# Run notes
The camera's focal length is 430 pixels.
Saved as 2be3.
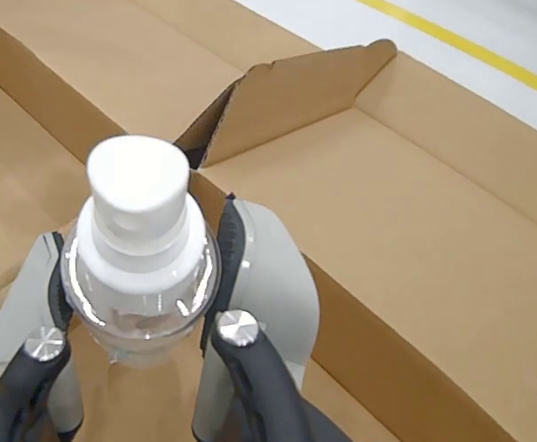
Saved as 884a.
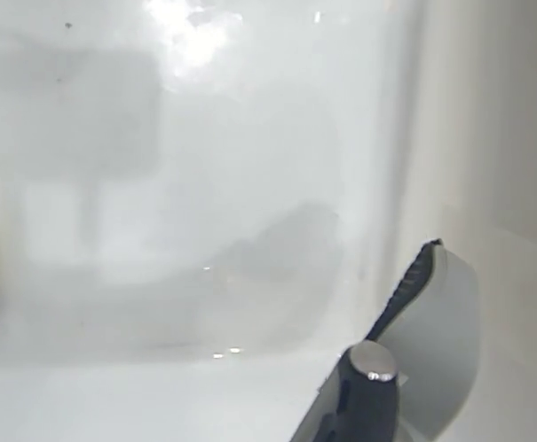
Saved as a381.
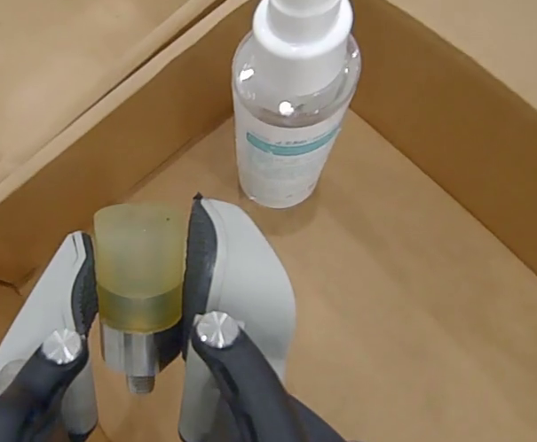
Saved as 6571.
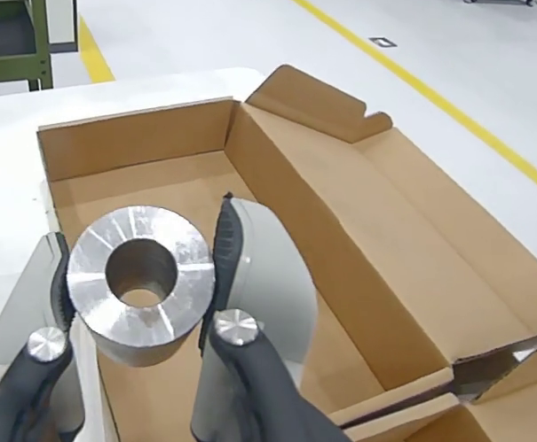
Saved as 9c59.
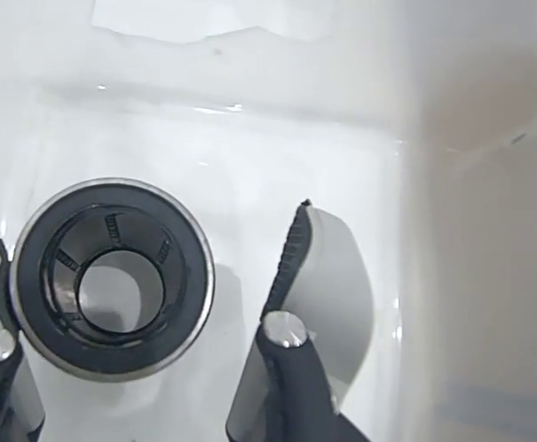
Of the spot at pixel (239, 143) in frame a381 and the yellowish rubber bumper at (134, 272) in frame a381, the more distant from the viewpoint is the spot at pixel (239, 143) in frame a381.
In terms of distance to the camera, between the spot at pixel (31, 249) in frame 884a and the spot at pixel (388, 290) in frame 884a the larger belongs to the spot at pixel (388, 290) in frame 884a.
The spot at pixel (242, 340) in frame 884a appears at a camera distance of 17 centimeters.
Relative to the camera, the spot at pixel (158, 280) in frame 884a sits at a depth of 15 centimeters.
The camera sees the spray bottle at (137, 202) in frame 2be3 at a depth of 8 centimeters.
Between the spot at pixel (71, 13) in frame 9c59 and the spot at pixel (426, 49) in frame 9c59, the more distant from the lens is the spot at pixel (426, 49) in frame 9c59.
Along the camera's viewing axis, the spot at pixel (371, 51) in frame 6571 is 239 centimeters out.
